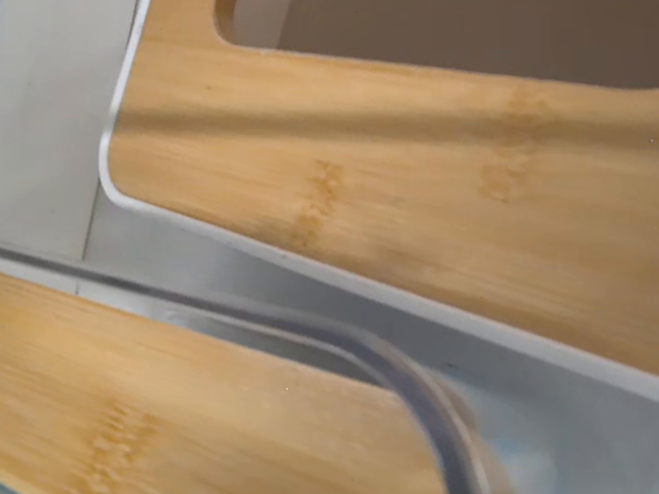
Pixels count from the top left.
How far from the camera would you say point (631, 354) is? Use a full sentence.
Seen from the camera, point (631, 354) lies at a depth of 11.8 cm.
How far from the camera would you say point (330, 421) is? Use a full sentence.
Seen from the camera, point (330, 421) lies at a depth of 10.1 cm.
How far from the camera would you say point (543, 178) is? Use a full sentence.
Seen from the camera, point (543, 178) lies at a depth of 13.0 cm.
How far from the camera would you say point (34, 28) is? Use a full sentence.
Seen from the camera, point (34, 28) lies at a depth of 24.9 cm.
